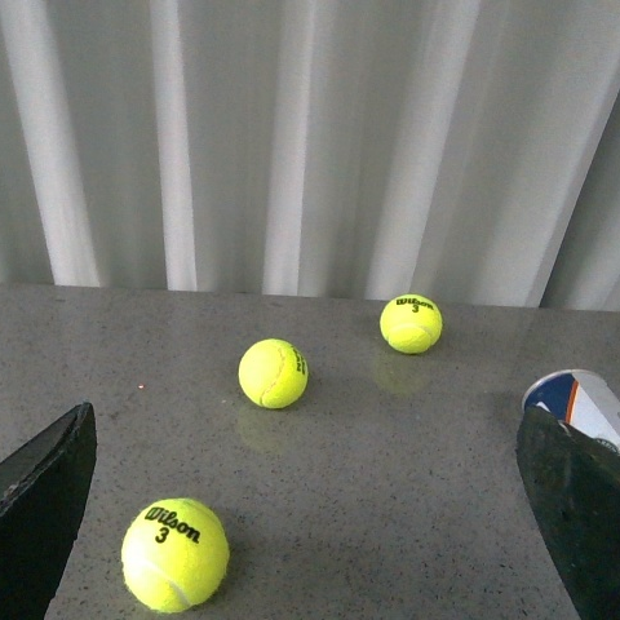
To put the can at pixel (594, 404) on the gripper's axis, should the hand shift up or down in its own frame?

down

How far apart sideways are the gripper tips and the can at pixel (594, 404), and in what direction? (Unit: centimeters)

right by 24.3 centimeters

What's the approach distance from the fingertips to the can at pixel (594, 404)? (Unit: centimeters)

roughly 21.8 centimeters

